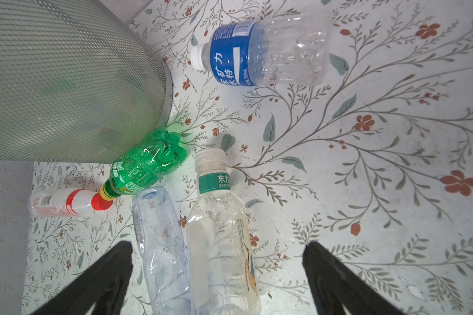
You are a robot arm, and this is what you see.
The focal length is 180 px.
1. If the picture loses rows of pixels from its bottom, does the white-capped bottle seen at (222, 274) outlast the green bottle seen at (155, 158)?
no
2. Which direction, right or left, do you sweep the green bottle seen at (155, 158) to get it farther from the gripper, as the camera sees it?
left
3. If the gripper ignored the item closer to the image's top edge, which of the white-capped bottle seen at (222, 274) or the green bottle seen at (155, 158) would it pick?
the white-capped bottle
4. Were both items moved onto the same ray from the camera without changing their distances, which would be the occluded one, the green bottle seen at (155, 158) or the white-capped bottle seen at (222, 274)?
the green bottle
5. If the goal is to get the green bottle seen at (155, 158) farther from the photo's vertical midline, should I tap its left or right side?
right
